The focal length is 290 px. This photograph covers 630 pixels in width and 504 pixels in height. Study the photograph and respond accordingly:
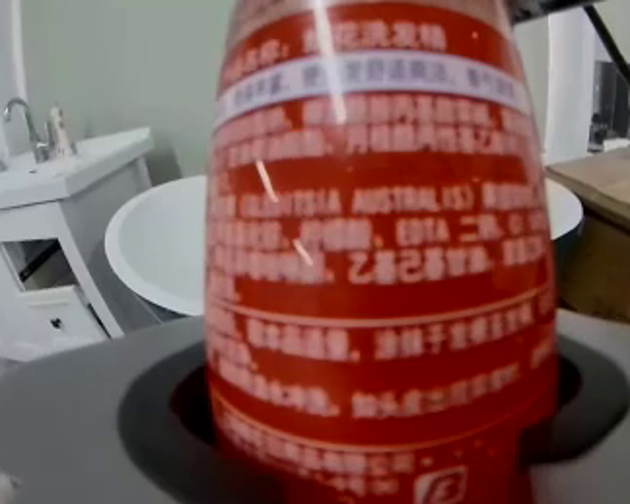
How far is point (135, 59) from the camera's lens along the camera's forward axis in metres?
0.94

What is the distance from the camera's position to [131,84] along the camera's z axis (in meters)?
0.99

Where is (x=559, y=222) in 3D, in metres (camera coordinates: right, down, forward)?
(0.645, -0.038, 0.627)

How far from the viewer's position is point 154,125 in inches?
42.90

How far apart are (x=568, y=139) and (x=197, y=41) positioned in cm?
176.5

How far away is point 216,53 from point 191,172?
500 mm

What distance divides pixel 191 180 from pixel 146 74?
1.772ft

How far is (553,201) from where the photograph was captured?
721 mm

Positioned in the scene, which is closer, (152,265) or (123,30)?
(152,265)

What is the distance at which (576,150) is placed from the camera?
101.4 cm

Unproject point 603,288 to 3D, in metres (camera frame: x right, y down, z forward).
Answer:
(0.897, 0.192, 0.699)

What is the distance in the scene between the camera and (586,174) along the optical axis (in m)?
0.72

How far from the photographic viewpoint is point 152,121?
3.546 ft

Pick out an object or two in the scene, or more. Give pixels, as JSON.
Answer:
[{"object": "red bottle", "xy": [382, 250]}]

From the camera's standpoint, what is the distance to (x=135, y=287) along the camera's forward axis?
1.560 feet

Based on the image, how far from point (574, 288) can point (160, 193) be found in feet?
4.56

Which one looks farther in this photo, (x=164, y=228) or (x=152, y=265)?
(x=164, y=228)

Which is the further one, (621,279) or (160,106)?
(160,106)
